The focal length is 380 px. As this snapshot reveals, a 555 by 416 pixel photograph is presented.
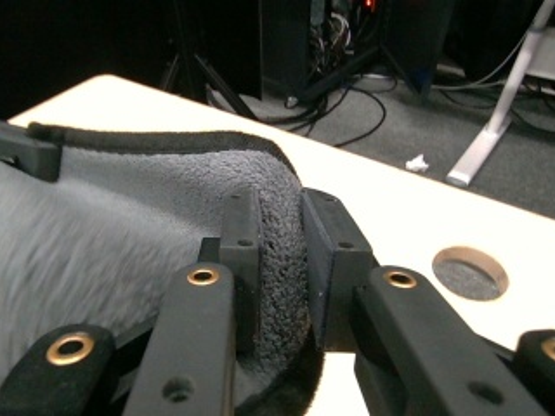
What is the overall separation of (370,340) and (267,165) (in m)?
0.052

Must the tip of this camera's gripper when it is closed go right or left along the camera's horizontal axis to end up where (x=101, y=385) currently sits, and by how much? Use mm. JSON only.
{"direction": "left", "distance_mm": 24}

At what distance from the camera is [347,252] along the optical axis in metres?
0.075

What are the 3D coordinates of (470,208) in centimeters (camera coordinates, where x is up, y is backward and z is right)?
(-0.1, -32.8, 16.2)

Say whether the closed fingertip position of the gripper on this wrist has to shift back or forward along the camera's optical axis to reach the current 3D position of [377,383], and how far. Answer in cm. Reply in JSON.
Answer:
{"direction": "back", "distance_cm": 4.6}

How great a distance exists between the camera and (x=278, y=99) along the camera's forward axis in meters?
1.704

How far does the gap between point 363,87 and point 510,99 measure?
629 millimetres

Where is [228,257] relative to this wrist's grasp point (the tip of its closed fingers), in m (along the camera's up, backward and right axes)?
(-0.003, 0.040, -0.010)

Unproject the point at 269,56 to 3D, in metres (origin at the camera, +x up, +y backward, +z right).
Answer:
(0.597, -1.481, -0.033)

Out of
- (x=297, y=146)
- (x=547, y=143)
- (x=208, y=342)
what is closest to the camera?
(x=208, y=342)

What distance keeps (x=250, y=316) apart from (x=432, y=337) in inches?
1.33

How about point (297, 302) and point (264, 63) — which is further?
point (264, 63)

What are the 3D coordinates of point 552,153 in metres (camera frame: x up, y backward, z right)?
(0.190, -1.374, 0.949)

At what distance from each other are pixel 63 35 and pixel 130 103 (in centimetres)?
79.8

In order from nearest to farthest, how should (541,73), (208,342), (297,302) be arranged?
(208,342) → (297,302) → (541,73)

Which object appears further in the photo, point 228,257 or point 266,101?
point 266,101

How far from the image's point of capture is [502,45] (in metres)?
1.584

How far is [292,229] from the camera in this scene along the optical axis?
9.7cm

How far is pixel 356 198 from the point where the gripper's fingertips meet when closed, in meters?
0.240

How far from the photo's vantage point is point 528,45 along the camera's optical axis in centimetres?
121.9

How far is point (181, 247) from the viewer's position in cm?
11.8

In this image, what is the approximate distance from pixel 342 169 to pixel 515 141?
4.404ft

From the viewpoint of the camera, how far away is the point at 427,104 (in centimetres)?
164.7

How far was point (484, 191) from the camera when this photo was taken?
125.0 cm

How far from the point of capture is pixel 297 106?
1660 millimetres

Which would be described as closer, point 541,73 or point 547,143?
point 541,73

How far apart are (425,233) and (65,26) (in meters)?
1.178
